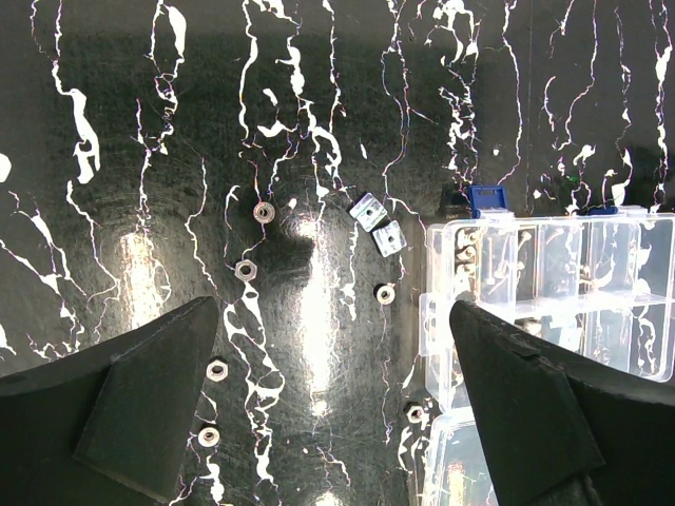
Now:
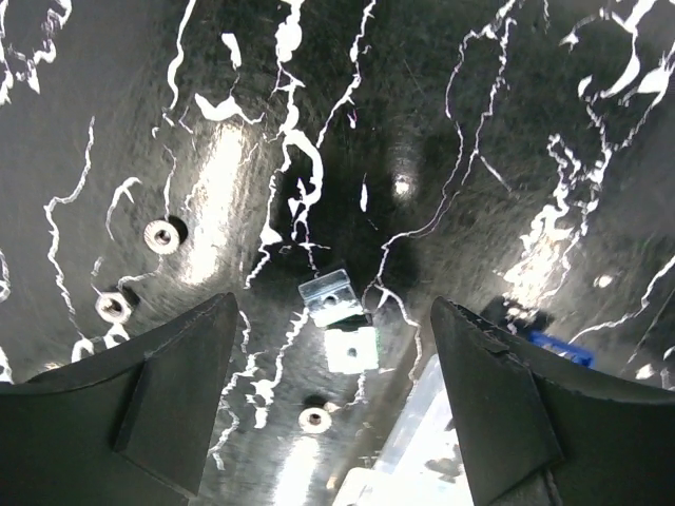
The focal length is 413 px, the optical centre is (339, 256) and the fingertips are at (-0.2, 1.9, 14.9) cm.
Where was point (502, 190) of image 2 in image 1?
[428, 122]
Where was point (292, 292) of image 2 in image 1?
[344, 220]
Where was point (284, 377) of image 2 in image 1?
[357, 277]
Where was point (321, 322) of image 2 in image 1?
[368, 227]
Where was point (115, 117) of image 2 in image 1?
[215, 154]
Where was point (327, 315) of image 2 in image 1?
[370, 222]
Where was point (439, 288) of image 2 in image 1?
[419, 187]
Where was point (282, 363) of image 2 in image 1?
[353, 268]
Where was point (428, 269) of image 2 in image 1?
[410, 178]
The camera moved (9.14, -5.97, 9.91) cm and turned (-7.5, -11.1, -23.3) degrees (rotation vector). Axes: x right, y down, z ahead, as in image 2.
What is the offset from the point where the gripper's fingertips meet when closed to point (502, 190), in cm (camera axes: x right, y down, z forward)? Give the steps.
In image 1: (428, 122)
Lens distortion: small
Corrected for the turn = (428, 122) rotated by (7.5, 11.1, 23.3) degrees = (586, 118)
Parallax in x = 586 - 502 = 84 px
Pixels from centre = 586 - 339 = 247 px
Depth = (focal length * move right - pixels from centre * move ahead) / parallax = (413 * 9.14 - 247 * 9.91) / 84 = (3774.82 - 2447.77) / 84 = 1327.05 / 84 = 15.8 cm
Right of the camera = (x - centre x) * depth / focal length = (502 - 339) * 15.8 / 413 = 6.2 cm
Down from the camera = (y - centre y) * depth / focal length = (190 - 256) * 15.8 / 413 = -2.5 cm
From the fingertips = (right, down, depth) - fingertips = (6.2, -2.5, 15.8) - (-0.2, 1.9, 14.9) = (6.4, -4.4, 0.9) cm
Would closing now pinch that exact spot? no
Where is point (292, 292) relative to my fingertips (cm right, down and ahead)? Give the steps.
In image 1: (344, 220)
Lens distortion: small
Corrected for the turn = (344, 220) rotated by (7.5, 11.1, 23.3) degrees = (450, 186)
Parallax in x = 450 - 292 = 158 px
Pixels from centre = 450 - 339 = 111 px
Depth = (focal length * move right - pixels from centre * move ahead) / parallax = (413 * 9.14 - 111 * 9.91) / 158 = (3774.82 - 1100.01) / 158 = 2674.81 / 158 = 16.9 cm
Right of the camera = (x - centre x) * depth / focal length = (292 - 339) * 16.9 / 413 = -1.9 cm
Down from the camera = (y - centre y) * depth / focal length = (292 - 256) * 16.9 / 413 = 1.5 cm
From the fingertips = (right, down, depth) - fingertips = (-1.9, 1.5, 16.9) - (-0.2, 1.9, 14.9) = (-1.7, -0.4, 2.0) cm
Would closing now pinch that exact spot? no
